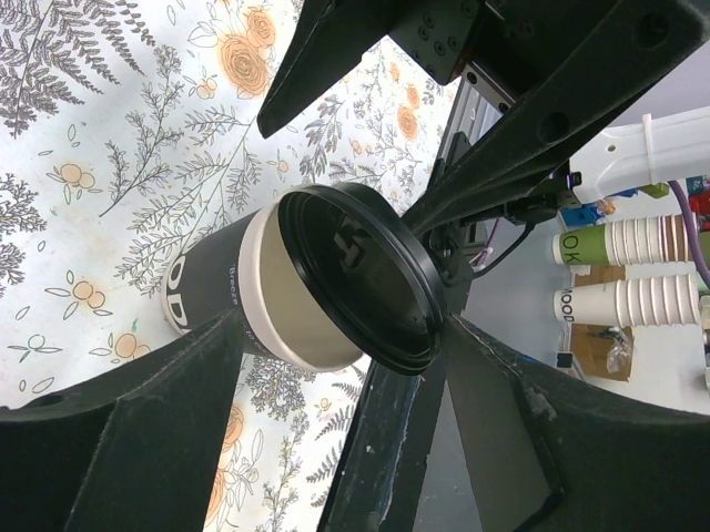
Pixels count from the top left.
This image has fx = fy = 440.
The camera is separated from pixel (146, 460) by 79mm.
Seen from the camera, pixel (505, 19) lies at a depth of 149mm.
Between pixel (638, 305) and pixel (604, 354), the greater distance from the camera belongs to pixel (604, 354).
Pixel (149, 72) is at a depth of 261mm.
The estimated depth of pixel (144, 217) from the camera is 250mm.
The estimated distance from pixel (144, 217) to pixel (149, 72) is 90mm.
